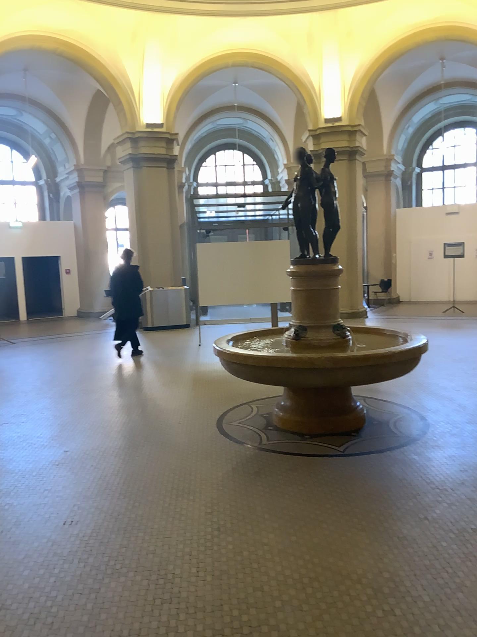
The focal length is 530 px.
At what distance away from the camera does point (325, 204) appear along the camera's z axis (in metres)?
4.75

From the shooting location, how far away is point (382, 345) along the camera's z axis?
4.36m

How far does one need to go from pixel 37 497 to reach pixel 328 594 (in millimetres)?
2078

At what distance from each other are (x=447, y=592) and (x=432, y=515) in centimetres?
72

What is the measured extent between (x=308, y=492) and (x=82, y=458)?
185 centimetres

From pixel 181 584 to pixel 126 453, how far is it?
1.86 m

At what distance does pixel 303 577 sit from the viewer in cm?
256

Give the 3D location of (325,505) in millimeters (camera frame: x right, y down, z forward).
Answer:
(549, 1206, 3285)

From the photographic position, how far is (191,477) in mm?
3773

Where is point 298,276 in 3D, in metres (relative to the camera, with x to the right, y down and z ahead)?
(0.56, -0.32, 4.85)

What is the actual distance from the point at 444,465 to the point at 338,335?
56.9 inches

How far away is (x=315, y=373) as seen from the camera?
4.03 m

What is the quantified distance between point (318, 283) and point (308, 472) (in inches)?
67.6

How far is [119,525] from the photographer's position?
10.3 ft

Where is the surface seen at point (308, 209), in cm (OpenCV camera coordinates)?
(66, -95, 489)

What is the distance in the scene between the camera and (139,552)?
2.83m

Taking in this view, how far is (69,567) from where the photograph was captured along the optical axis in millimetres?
2719

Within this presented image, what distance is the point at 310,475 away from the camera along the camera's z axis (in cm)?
374
